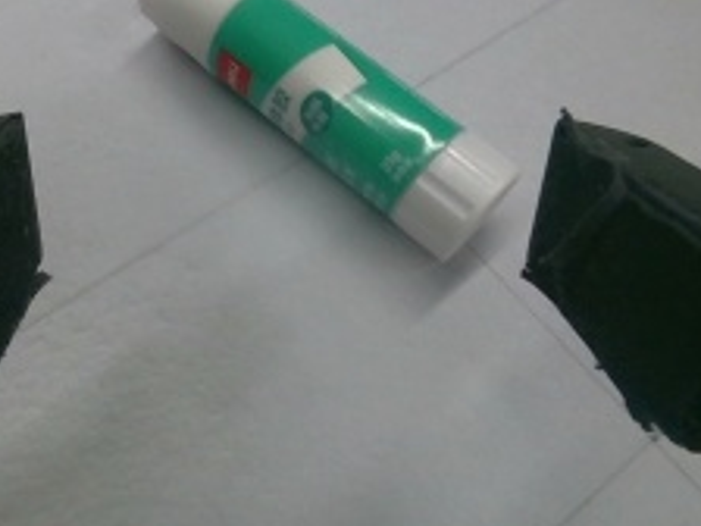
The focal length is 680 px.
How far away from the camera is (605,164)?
9.2cm

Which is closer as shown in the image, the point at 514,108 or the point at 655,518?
the point at 655,518

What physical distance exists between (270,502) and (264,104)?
84 mm

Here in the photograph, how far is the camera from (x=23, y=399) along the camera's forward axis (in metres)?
0.129

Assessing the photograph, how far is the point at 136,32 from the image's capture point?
169 mm

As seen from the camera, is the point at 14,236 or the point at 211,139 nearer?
the point at 14,236

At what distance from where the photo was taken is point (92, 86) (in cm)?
16.1

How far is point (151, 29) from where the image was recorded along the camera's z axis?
0.560 feet

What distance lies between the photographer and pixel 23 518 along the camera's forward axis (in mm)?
121

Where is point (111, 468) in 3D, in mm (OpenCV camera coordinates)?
(-46, 40, 128)

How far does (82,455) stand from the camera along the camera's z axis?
0.419ft

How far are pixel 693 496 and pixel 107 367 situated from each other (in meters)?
0.117

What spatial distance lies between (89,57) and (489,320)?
116 millimetres

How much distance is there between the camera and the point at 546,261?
0.343 ft

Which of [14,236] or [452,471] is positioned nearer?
[14,236]

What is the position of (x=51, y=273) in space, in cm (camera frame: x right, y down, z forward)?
(-6.5, 0.3, 14.0)

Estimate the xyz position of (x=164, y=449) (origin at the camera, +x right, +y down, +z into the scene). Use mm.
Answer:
(-37, 36, 131)

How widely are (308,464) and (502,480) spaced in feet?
0.123

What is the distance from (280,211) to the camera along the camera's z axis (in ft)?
0.509

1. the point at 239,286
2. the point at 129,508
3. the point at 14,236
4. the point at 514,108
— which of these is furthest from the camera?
the point at 514,108

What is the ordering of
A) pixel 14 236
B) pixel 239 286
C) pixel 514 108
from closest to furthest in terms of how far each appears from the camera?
1. pixel 14 236
2. pixel 239 286
3. pixel 514 108

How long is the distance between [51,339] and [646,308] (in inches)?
4.26

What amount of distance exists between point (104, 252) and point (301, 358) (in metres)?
0.049
